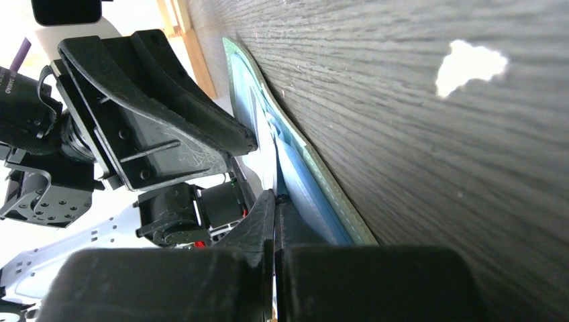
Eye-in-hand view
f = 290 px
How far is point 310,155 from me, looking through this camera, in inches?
About 4 inches
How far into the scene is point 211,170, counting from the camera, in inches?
About 7 inches
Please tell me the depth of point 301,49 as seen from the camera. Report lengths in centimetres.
About 8 centimetres
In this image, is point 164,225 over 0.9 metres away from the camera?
No
